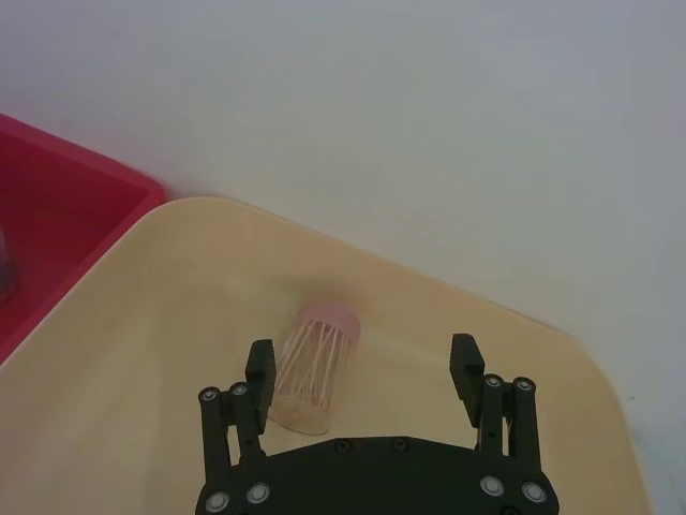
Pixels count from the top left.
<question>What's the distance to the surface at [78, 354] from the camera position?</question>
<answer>23.4 cm</answer>
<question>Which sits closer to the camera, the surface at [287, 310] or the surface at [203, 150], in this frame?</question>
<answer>the surface at [203, 150]</answer>
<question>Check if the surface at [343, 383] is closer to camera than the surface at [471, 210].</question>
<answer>no</answer>
